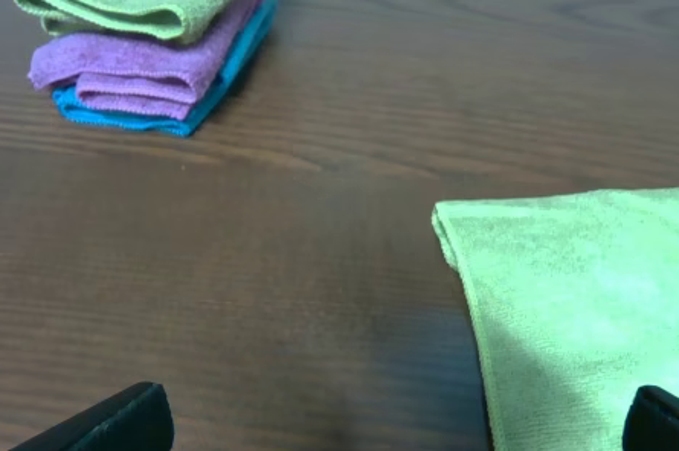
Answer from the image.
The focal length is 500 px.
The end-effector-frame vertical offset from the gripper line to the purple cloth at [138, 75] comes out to 2.8 cm up.
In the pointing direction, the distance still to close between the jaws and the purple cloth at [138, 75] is 24.2 cm.
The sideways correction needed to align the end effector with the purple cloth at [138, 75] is 15.7 cm to the left.
